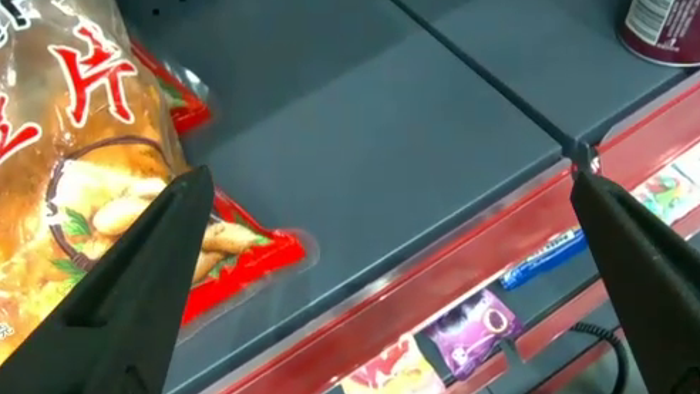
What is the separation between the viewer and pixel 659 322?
8.9 cm

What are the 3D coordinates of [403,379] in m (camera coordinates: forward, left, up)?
(0.581, -0.067, -0.228)

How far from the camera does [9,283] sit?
21.0 centimetres

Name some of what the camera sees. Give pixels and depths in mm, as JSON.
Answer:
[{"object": "red peanut snack bag", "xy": [34, 155], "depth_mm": 211}]

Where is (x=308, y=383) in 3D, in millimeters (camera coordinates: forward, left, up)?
(240, 21, -96)

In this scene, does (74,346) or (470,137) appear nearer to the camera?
(74,346)

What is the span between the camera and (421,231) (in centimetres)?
24.4

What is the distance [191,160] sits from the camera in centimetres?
30.5

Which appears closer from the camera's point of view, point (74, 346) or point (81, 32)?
point (74, 346)

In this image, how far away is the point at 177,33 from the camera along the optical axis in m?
0.381

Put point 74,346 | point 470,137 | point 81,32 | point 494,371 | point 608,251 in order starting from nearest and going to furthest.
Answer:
point 74,346 → point 608,251 → point 81,32 → point 470,137 → point 494,371

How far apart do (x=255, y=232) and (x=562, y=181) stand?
6.52 inches

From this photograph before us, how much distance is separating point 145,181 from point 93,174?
2.2 centimetres

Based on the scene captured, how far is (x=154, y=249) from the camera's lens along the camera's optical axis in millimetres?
96

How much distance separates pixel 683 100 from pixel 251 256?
25.4 centimetres

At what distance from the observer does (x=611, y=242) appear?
10.7 centimetres

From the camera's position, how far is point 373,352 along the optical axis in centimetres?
24.8

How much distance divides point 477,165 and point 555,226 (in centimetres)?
5.7
